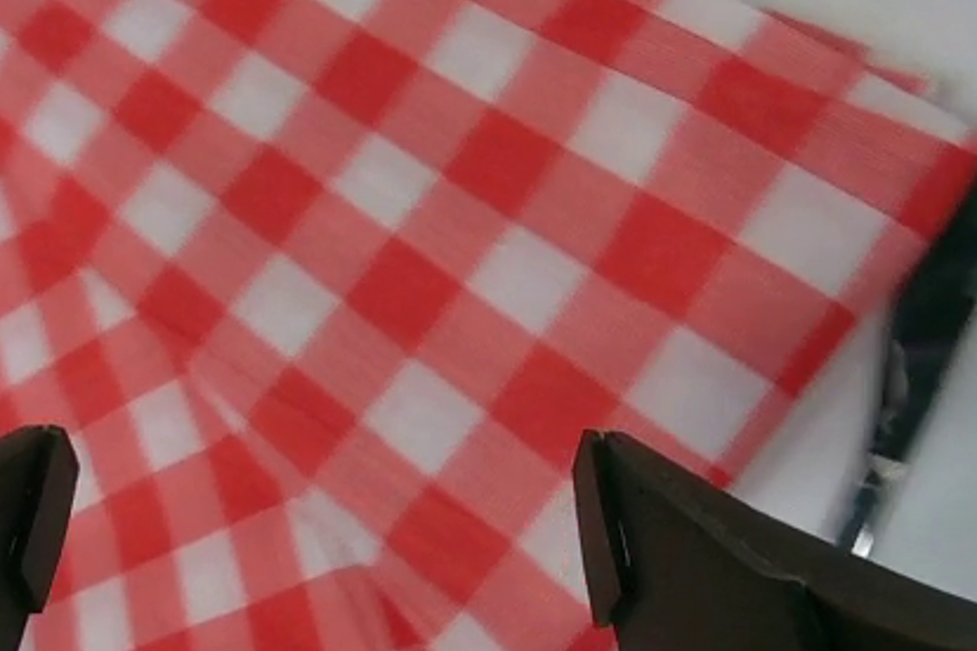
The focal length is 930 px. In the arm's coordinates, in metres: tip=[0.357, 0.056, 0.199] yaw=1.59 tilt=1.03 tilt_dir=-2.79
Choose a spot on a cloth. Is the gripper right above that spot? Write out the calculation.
Cloth: at (206, 140)
Where the gripper would land: (579, 428)
Error right in the picture ≈ -0.153 m
Error up in the picture ≈ 0.114 m
Picture right, in the arm's axes = (cos(yaw), sin(yaw)) = (cos(1.59), sin(1.59)) = (-0.019, 1.000)
Picture up, in the arm's axes = (-sin(yaw), cos(yaw)) = (-1.000, -0.019)
Move = error right · picture right + error up · picture up = -0.153 · (-0.019, 1.000) + 0.114 · (-1.000, -0.019) = (-0.111, -0.155) m
Goal = tip + move = (0.357, 0.056) + (-0.111, -0.155) = (0.246, -0.099) m
Distance to move = √((-0.111)² + (-0.155)²) = 0.191 m
Lined up (within 0.02 m)? 0.191 ≥ 0.02, so no
